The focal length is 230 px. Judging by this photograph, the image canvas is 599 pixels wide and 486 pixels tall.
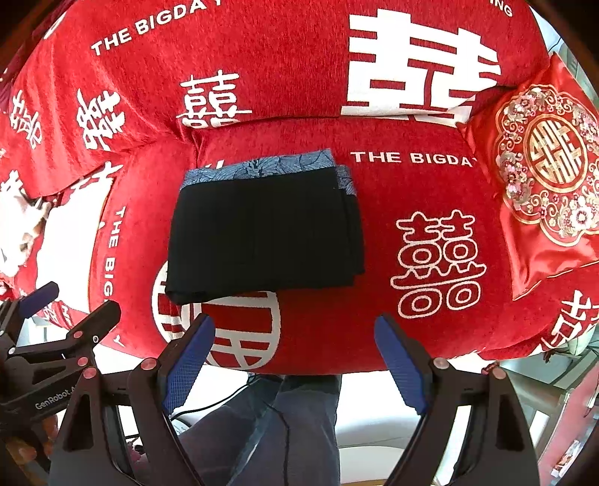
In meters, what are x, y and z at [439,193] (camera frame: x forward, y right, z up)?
(0.343, 0.261, 0.111)

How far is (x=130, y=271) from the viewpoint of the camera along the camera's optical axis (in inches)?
15.53

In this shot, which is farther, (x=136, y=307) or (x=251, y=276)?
(x=136, y=307)

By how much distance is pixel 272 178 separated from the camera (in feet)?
1.01

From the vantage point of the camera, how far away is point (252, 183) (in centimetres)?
31.2

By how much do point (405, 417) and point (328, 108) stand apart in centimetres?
111.4

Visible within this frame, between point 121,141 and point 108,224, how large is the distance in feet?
0.71

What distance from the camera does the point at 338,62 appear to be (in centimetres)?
30.2

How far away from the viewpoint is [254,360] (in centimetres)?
35.9

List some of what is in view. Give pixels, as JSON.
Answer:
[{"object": "red embroidered cushion", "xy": [547, 172]}]

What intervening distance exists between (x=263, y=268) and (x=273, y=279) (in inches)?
0.74

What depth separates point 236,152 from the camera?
0.43 metres

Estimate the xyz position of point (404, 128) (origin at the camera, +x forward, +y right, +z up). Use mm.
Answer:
(392, 234, 268)

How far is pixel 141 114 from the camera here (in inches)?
14.08

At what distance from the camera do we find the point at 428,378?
2.69 inches

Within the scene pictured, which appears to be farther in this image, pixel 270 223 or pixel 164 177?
pixel 164 177

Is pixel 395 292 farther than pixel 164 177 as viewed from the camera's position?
No

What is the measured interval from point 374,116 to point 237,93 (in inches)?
11.33
